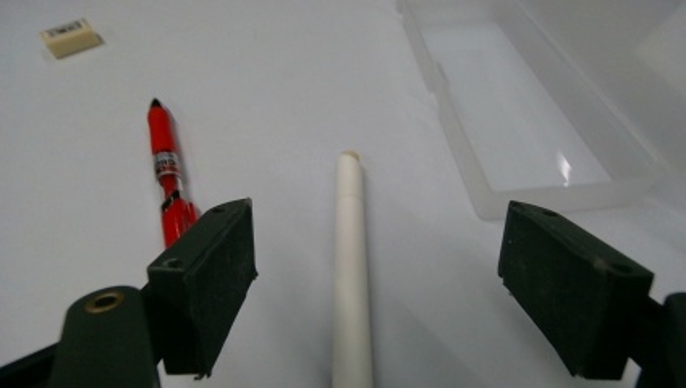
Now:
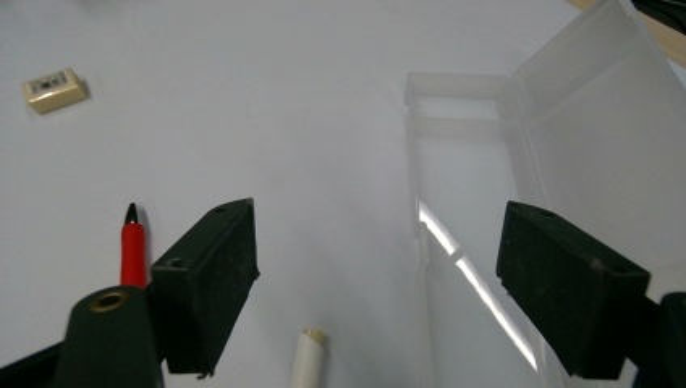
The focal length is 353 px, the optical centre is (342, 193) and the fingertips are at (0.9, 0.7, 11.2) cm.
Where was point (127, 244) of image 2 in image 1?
[154, 123]
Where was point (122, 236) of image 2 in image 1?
[148, 120]
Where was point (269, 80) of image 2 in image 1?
[271, 12]
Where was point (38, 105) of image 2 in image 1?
[55, 48]
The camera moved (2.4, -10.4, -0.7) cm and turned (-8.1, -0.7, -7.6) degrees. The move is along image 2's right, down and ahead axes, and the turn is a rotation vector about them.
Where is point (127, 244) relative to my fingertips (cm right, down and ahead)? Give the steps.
In image 1: (154, 123)
Lens distortion: small
Without the rotation = (154, 123) rotated by (8.1, 0.7, 7.6) degrees = (166, 45)
Parallax in y = 45 - 244 = -199 px
Pixels from centre = 45 - 193 = -148 px
Depth = (focal length * move down - pixels from centre * move ahead) / parallax = (353 * (-10.4) - (-148) * (-0.7)) / (-199) = (-3671.2 - 103.6) / (-199) = -3774.8 / (-199) = 19.0 cm
Right of the camera = (x - centre x) * depth / focal length = (127 - 342) * 19.0 / 353 = -11.6 cm
Down from the camera = (y - centre y) * depth / focal length = (244 - 193) * 19.0 / 353 = 2.7 cm
Offset = (right, down, depth) - fingertips = (-11.6, 2.7, 19.0) - (0.9, 0.7, 11.2) = (-12.5, 2.0, 7.8) cm
Would closing now pinch that exact spot? no
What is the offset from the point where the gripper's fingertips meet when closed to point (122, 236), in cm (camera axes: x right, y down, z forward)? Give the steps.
In image 1: (148, 120)
Lens distortion: small
Without the rotation = (148, 120) rotated by (8.1, 0.7, 7.6) degrees = (160, 41)
Parallax in y = 41 - 236 = -195 px
Pixels from centre = 41 - 193 = -152 px
Depth = (focal length * move down - pixels from centre * move ahead) / parallax = (353 * (-10.4) - (-152) * (-0.7)) / (-195) = (-3671.2 - 106.4) / (-195) = -3777.6 / (-195) = 19.4 cm
Right of the camera = (x - centre x) * depth / focal length = (122 - 342) * 19.4 / 353 = -12.1 cm
Down from the camera = (y - centre y) * depth / focal length = (236 - 193) * 19.4 / 353 = 2.4 cm
Offset = (right, down, depth) - fingertips = (-12.1, 2.4, 19.4) - (0.9, 0.7, 11.2) = (-13.0, 1.7, 8.2) cm
Would closing now pinch that exact spot? no
